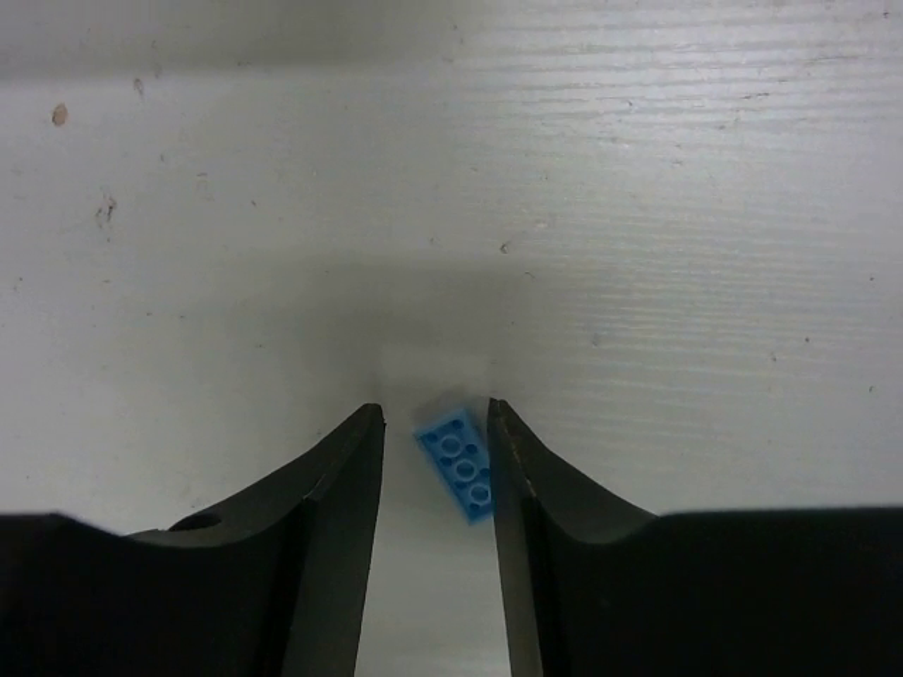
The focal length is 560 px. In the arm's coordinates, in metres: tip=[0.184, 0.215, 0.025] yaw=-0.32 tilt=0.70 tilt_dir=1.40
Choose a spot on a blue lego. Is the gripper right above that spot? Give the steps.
Blue lego: pixel (453, 443)
Where the gripper would land: (437, 409)
Gap right in the image ~ 0.004 m
Gap up in the image ~ -0.010 m
Image right, in the arm's axes = (cos(yaw), sin(yaw)) = (cos(-0.32), sin(-0.32)) = (0.949, -0.315)
Image up, in the arm's axes = (-sin(yaw), cos(yaw)) = (0.315, 0.949)
Move = gap right * image right + gap up * image up = 0.004 * (0.949, -0.315) + (-0.010) * (0.315, 0.949) = (0.001, -0.011) m
Target = tip + move = (0.184, 0.215) + (0.001, -0.011) = (0.185, 0.204) m
Length of the move = sqrt(0.001**2 + (-0.011)**2) = 0.011 m
Lined up (within 0.02 m)? 0.011 < 0.02, so yes
